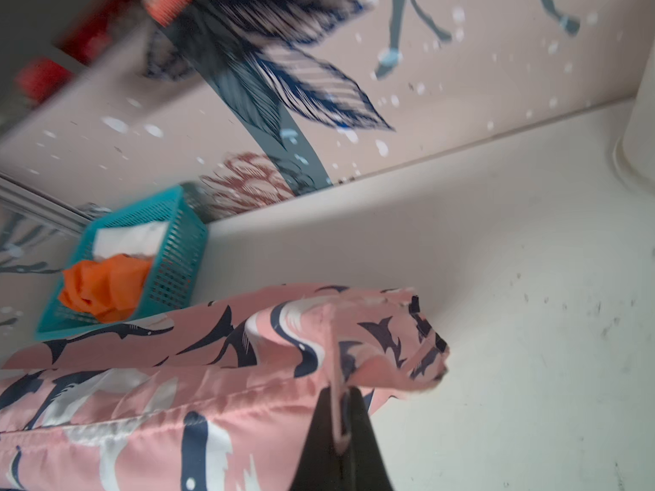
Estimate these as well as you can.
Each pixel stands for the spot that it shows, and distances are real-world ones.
What is the direct line distance between pixel 120,244 and pixel 375,181? No need to be exact. Use a full sentence. The segment joining pixel 120,244 and pixel 375,181 has a length of 57 cm.
How far off is pixel 120,244 from whoever took this picture? No need to be exact. Use a full sentence. The camera depth at pixel 120,244 is 65 cm.
Depth-wise, how much farther is pixel 263,50 than pixel 194,418? No need to be exact. Use a full sentence. The range offset of pixel 263,50 beyond pixel 194,418 is 26 cm.
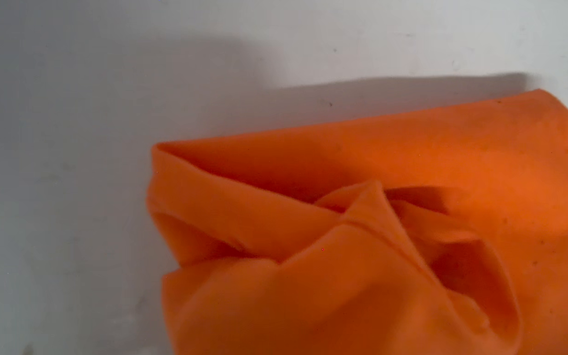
What is the direct line distance between pixel 81,330 and pixel 328,40? No need to be exact. Use a full sentence. The segment joining pixel 81,330 and pixel 328,40 has a length of 10 cm.
How far off is pixel 396,16 from whoever took this picture? No need to be exact. Use a full sentence. The camera depth at pixel 396,16 is 9 cm.
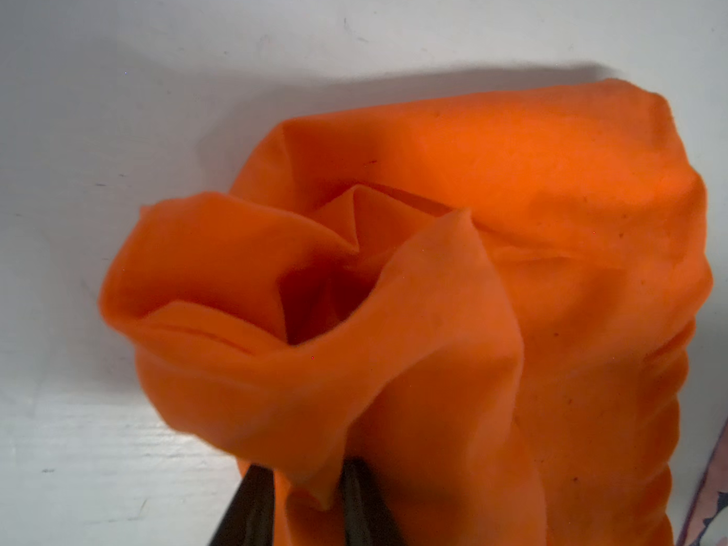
What is the direct line distance between pixel 545,194 and pixel 111,50? No need to be exact. Use a full sentence. The segment joining pixel 545,194 and pixel 111,50 has a length of 15 cm.
How far off is pixel 111,50 from whoever took this picture? No need to be exact. Use a full sentence. The camera depth at pixel 111,50 is 9 cm.
